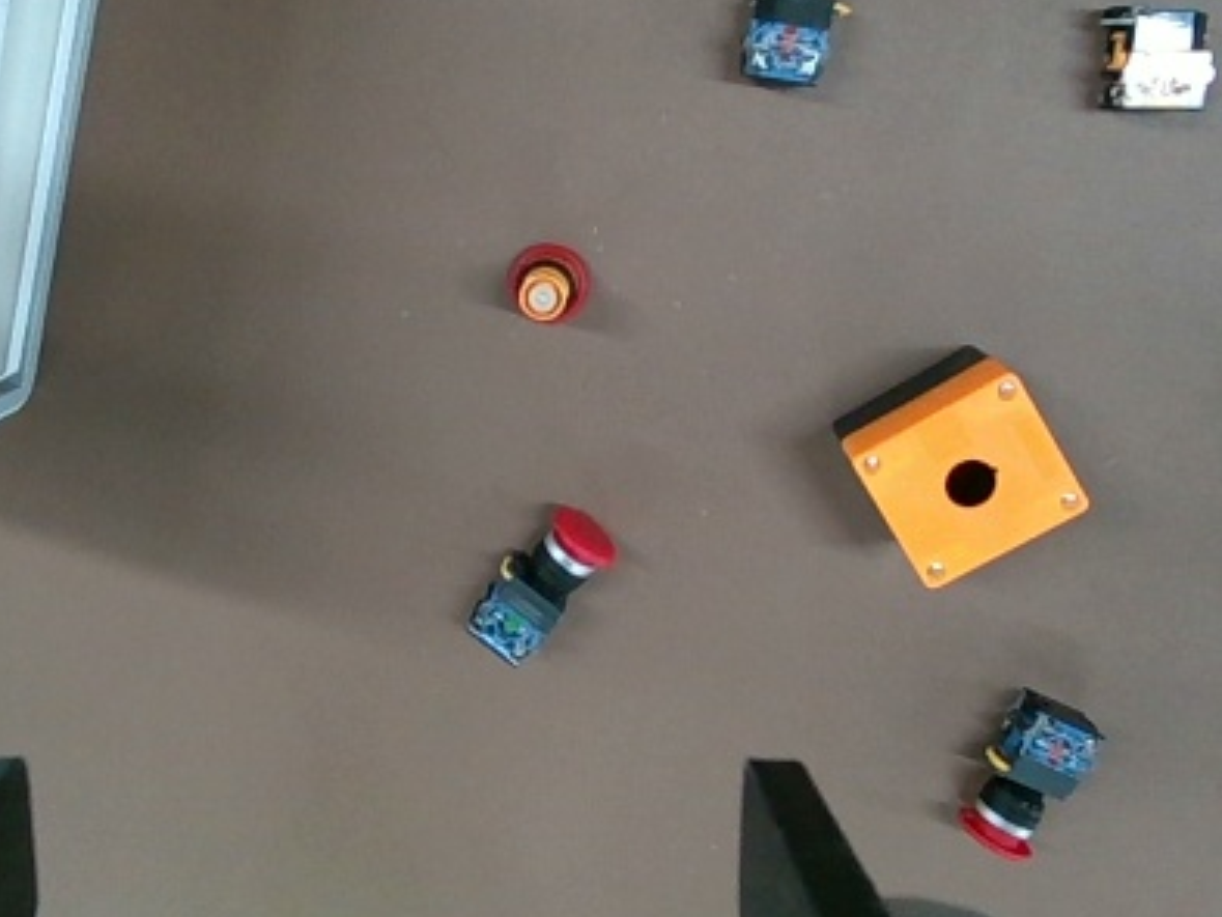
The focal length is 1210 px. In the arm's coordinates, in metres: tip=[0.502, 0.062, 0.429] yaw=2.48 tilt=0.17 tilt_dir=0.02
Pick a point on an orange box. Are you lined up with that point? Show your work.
Orange box: at (953, 452)
Where the gripper would land: (586, 344)
Offset right in the picture ~ 0.160 m
Offset up in the picture ~ -0.036 m
Picture right, in the arm's axes = (cos(yaw), sin(yaw)) = (cos(2.48), sin(2.48)) = (-0.789, 0.614)
Picture up, in the arm's axes = (-sin(yaw), cos(yaw)) = (-0.614, -0.789)
Move = offset right * picture right + offset up * picture up = 0.160 * (-0.789, 0.614) + (-0.036) * (-0.614, -0.789) = (-0.104, 0.127) m
Target = tip + move = (0.502, 0.062) + (-0.104, 0.127) = (0.398, 0.189) m
Distance to move = sqrt((-0.104)**2 + 0.127**2) = 0.164 m
Lined up (within 0.02 m)? 0.164 >= 0.02, so no
